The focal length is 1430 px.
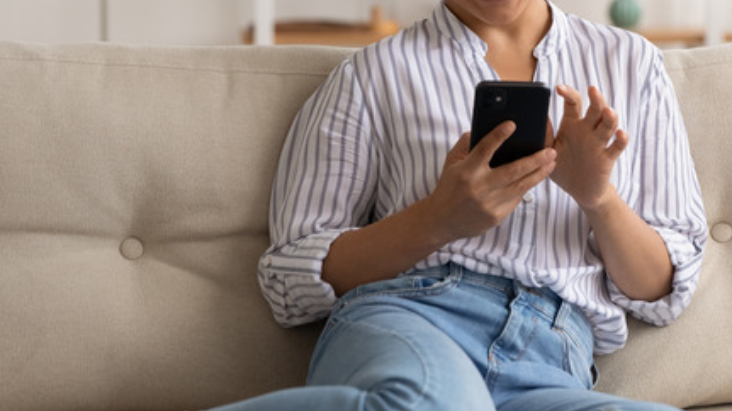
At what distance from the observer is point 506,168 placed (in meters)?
1.43

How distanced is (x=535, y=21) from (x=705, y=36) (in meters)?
2.82

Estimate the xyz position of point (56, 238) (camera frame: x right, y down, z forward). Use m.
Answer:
(-0.35, 0.04, 1.64)

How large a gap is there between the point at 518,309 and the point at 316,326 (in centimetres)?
25

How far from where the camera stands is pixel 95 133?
5.37 ft

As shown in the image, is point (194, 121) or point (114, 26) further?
point (114, 26)

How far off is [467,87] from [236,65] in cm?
29

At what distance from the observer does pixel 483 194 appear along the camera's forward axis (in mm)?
1427

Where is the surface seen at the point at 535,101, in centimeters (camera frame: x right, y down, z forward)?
(17, -10, 140)

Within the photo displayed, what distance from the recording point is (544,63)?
162cm

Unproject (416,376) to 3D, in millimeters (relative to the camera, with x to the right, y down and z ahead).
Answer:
(46, 153, 1284)

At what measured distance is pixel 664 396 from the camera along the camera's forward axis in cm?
161

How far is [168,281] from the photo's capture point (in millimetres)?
1634

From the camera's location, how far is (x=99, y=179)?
1634mm

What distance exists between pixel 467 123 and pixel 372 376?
407mm

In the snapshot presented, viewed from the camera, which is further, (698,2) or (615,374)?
(698,2)

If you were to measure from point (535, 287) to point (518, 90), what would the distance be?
244 millimetres

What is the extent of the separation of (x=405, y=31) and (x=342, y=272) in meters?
0.32

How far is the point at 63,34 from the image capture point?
4.75 m

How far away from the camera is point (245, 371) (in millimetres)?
1600

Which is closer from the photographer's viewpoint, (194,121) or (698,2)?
(194,121)
